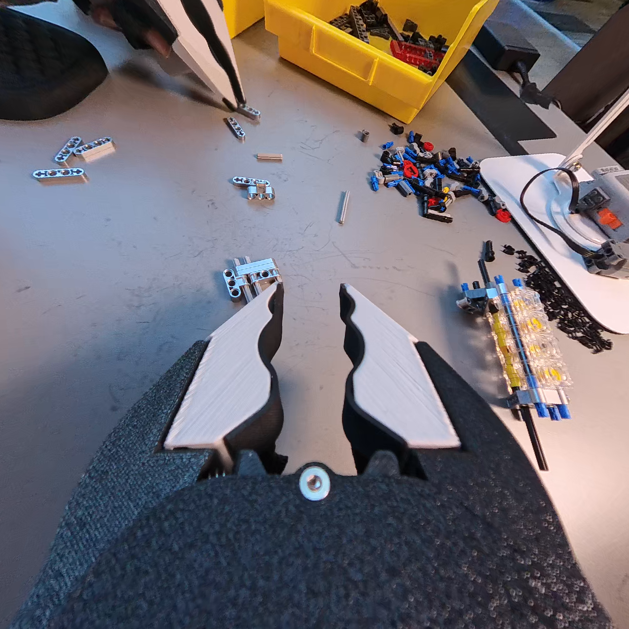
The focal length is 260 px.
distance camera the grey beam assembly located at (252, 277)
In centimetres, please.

The camera is 18.8 cm from the grey beam assembly located at (252, 277).

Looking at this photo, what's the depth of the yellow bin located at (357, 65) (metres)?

0.283 m.

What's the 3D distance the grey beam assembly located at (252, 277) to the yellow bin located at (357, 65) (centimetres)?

~27.5 cm

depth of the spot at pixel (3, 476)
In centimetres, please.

12.6 cm, roughly.

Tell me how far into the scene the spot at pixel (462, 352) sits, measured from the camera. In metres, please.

Estimated at 0.200 m.

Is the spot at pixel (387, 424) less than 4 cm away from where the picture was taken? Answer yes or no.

No

